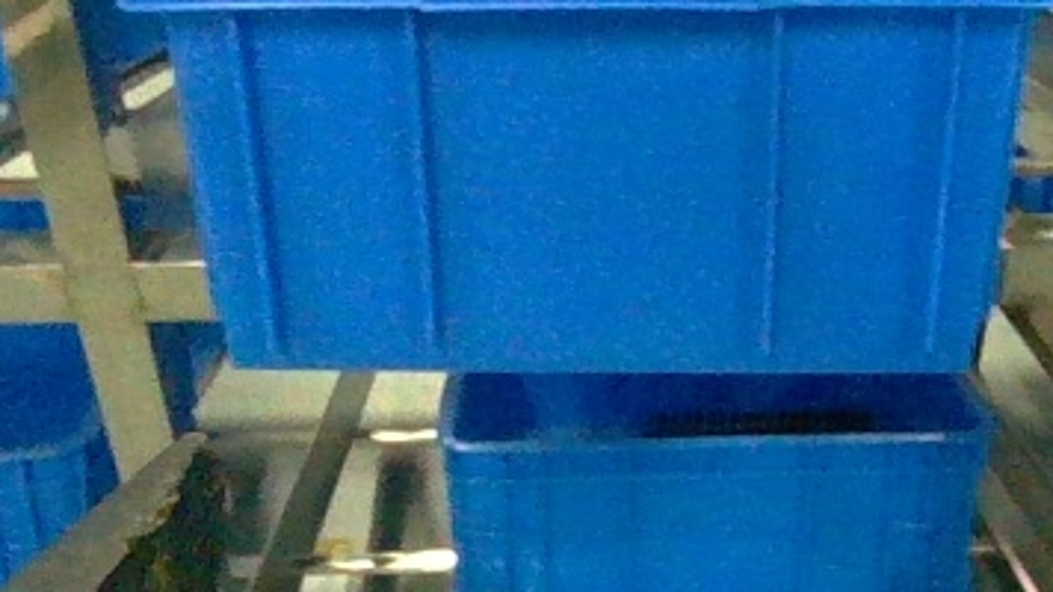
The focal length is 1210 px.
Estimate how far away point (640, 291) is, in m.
0.489
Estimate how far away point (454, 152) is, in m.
0.465
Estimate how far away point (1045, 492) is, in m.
1.056
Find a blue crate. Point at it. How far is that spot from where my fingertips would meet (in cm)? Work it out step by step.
Where the fingertips would meet: pixel (726, 487), depth: about 10.0 cm
Blue crate: pixel (829, 522), depth: about 93.1 cm
Forward = object depth - fingertip depth = 93.1 - 10.0 = 83.1 cm
Right of the fingertips: about 15.2 cm
Down from the fingertips: about 21.5 cm
Straight-line distance = sqrt(forward^2 + right^2 + down^2) = sqrt(83.1^2 + 15.2^2 + 21.5^2) = 87.2 cm
